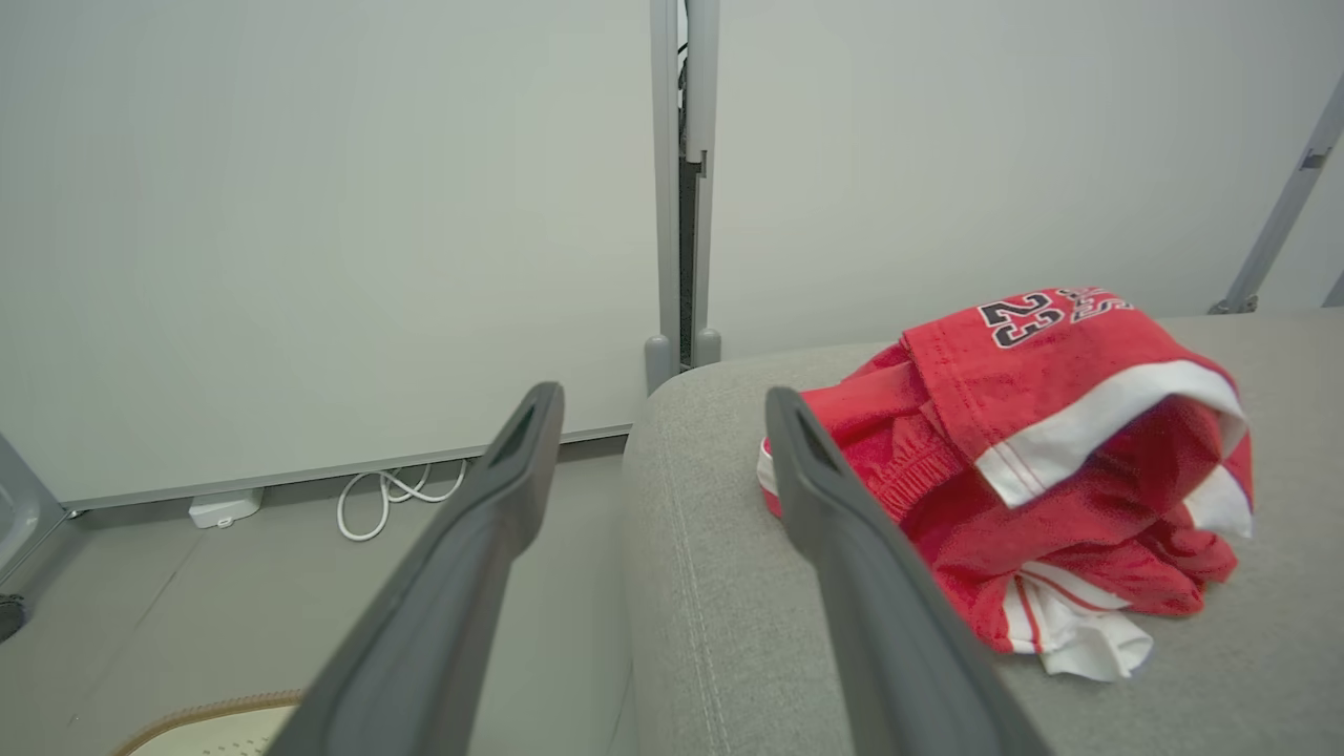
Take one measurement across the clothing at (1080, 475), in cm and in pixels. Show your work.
Real span ≈ 18.3 cm
Opposite edges: (959, 312), (1184, 616)
Span in pixels = √((1184 - 959)² + (616 - 312)²) = 378 px
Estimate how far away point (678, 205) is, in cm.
68.9
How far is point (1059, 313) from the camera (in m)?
0.25
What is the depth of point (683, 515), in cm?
35.9
